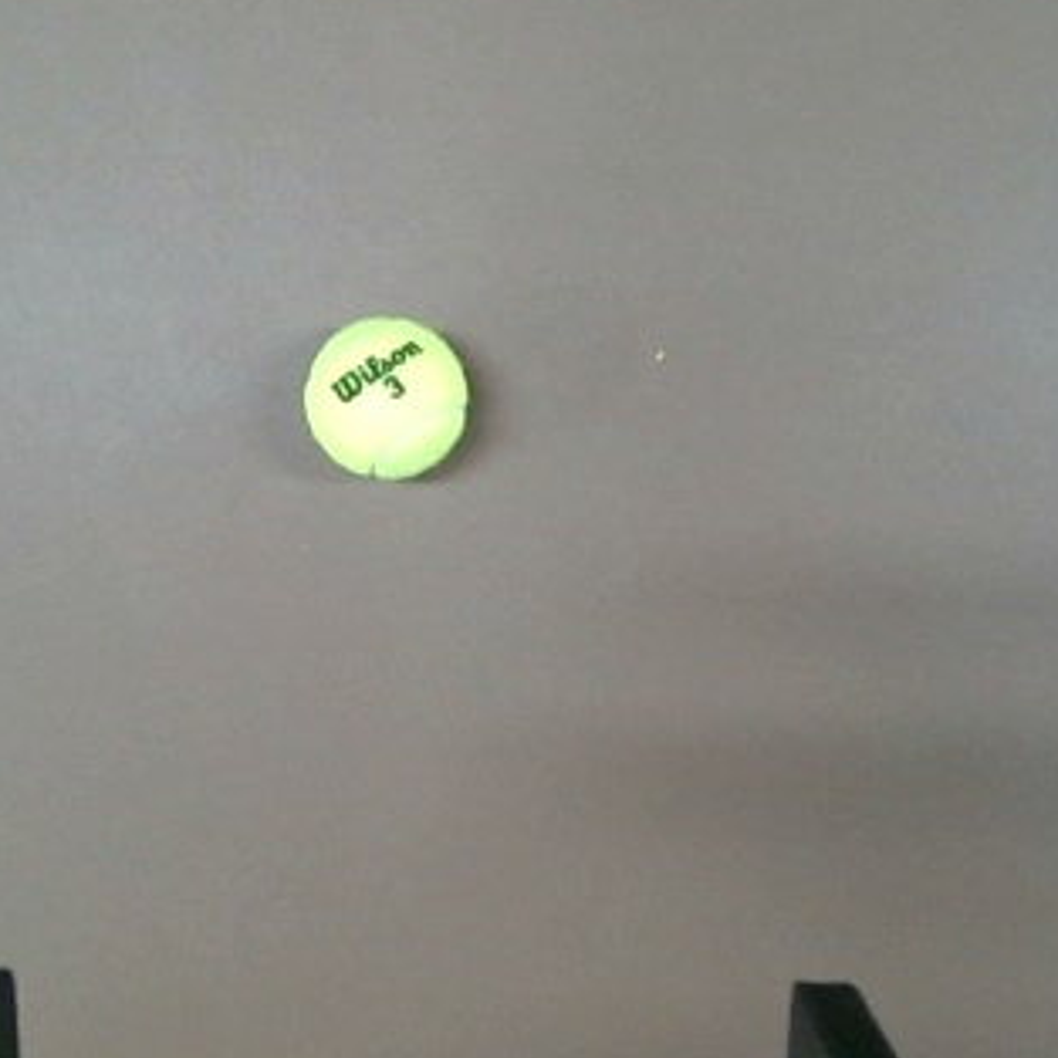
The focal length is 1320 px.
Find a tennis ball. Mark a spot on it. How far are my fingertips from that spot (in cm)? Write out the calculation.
Where the fingertips would meet: pixel (405, 1054), depth ~ 16.4 cm
Tennis ball: pixel (390, 383), depth ~ 53.6 cm
Forward = object depth - fingertip depth = 53.6 - 16.4 = 37.2 cm
Right of the fingertips ~ -2.9 cm
Down from the fingertips ~ -13.4 cm
Distance = sqrt(forward**2 + right**2 + down**2) = sqrt(37.2**2 + (-2.9)**2 + (-13.4)**2) = 39.6 cm
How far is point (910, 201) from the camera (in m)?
0.582
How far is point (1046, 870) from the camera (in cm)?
61.2
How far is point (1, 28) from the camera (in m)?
0.582
